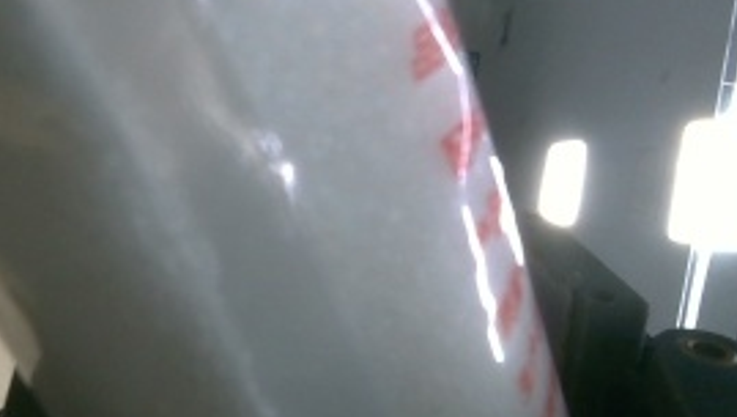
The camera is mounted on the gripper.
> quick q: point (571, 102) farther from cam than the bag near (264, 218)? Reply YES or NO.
YES
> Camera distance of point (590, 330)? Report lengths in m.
0.08 metres
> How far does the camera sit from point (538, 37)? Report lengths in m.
2.42 metres
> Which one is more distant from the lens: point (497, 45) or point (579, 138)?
Point (497, 45)
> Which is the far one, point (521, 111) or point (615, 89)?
Point (521, 111)
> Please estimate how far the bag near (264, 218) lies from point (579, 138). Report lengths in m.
2.33 metres
